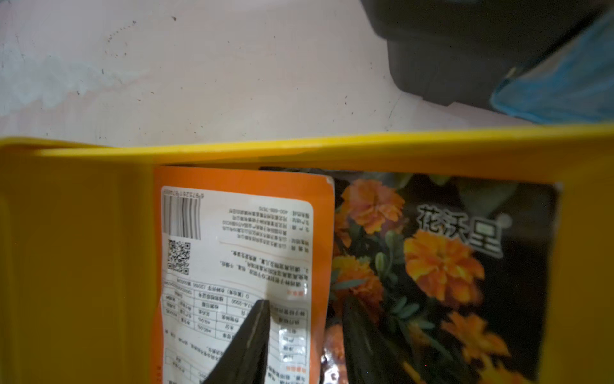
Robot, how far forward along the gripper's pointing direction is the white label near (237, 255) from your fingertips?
0.016 m

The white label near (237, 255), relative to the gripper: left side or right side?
left

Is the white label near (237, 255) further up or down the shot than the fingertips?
up

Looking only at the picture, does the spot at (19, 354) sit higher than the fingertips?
no

